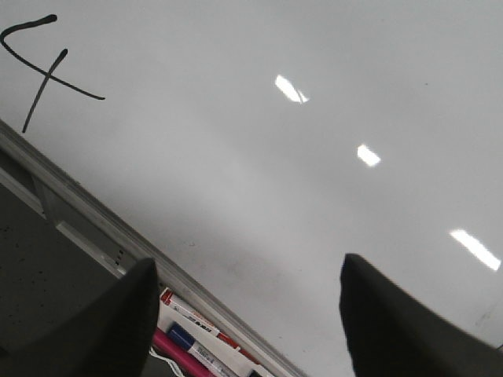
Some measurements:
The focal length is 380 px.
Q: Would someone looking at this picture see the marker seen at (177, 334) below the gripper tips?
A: yes
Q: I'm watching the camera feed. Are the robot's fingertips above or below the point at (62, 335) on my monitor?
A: above
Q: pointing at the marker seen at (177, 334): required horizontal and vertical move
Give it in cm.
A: 8.8 centimeters left and 26.0 centimeters down
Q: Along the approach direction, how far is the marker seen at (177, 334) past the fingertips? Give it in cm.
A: 26.7 centimeters
